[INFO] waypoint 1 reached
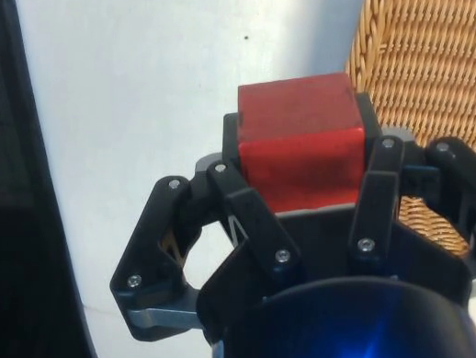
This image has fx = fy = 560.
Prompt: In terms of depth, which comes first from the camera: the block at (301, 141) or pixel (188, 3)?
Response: The block at (301, 141), I think.

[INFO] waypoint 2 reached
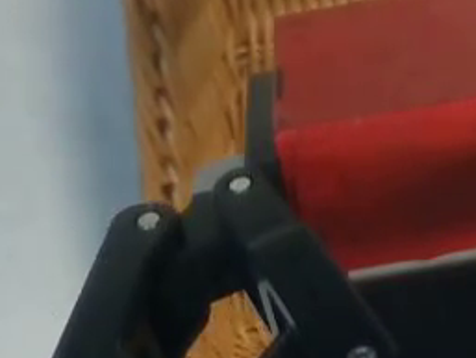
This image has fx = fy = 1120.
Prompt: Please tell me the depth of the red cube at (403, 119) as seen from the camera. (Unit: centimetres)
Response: 18 centimeters or so.

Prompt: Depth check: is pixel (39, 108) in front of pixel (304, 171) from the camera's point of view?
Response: No

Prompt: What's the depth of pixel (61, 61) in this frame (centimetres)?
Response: Somewhere near 41 centimeters.

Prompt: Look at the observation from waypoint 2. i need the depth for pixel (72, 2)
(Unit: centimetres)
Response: 39 centimeters, roughly.

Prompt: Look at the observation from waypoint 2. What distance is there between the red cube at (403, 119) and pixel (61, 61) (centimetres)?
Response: I'd say 24 centimeters.

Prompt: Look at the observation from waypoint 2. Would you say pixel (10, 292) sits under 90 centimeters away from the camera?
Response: Yes

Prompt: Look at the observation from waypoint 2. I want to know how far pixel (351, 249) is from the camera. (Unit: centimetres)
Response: The camera is 20 centimeters from pixel (351, 249).

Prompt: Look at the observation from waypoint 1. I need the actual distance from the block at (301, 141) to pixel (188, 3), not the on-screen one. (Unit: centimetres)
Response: I get 26 centimeters.

